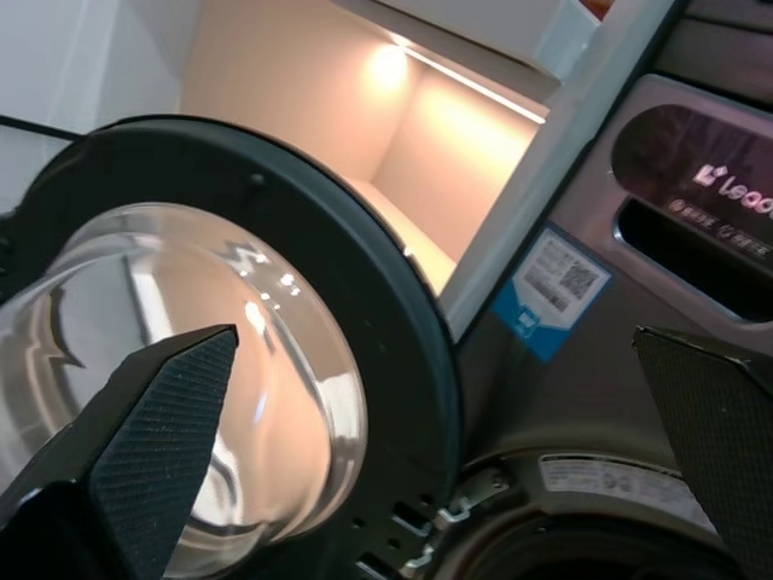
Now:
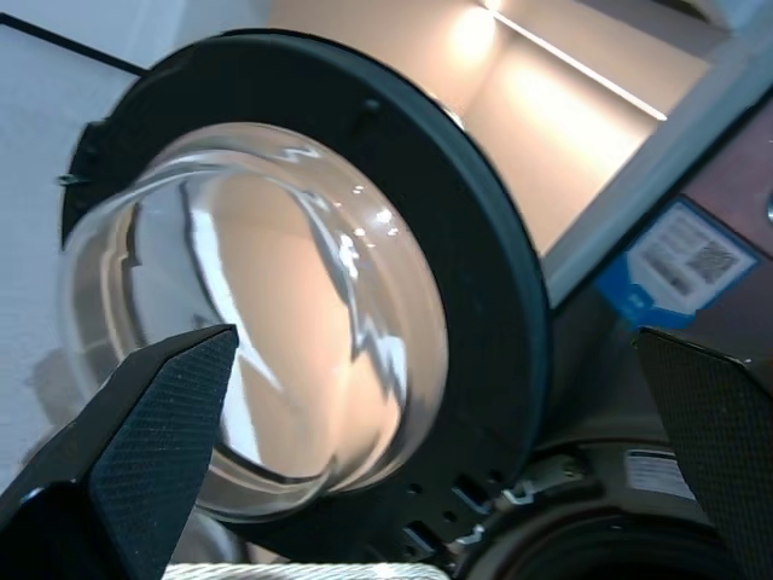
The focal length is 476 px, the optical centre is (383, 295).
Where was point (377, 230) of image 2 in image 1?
[281, 292]
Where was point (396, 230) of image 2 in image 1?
[299, 289]
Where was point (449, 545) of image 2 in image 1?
[401, 571]
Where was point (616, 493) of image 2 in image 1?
[537, 497]
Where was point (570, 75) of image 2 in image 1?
[480, 99]
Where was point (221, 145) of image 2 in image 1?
[125, 228]
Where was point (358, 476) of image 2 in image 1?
[302, 519]
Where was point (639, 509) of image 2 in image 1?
[558, 509]
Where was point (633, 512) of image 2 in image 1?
[553, 513]
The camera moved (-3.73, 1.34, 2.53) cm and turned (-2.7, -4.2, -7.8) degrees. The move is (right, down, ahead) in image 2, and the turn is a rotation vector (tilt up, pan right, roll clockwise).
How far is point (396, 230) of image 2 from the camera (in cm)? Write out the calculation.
In image 1: (299, 289)
Lens distortion: small
Without the rotation = (299, 289) rotated by (2.7, 4.2, 7.8) degrees = (337, 258)
Shift in x = 337 − 396 = -59 px
Pixels from centre = 337 − 383 = -46 px
Depth = (focal length × move right − pixels from centre × move ahead) / shift = (476 × (-3.73) − (-46) × 2.53) / (-59) = (-1775.48 − (-116.38)) / (-59) = -1659.1 / (-59) = 28.1 cm
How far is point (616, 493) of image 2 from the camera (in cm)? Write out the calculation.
In image 1: (537, 497)
Lens distortion: small
Without the rotation = (537, 497) rotated by (2.7, 4.2, 7.8) degrees = (545, 497)
Shift in x = 545 − 616 = -71 px
Pixels from centre = 545 − 383 = 162 px
Depth = (focal length × move right − pixels from centre × move ahead) / shift = (476 × (-3.73) − 162 × 2.53) / (-71) = (-1775.48 − 409.86) / (-71) = -2185.34 / (-71) = 30.8 cm
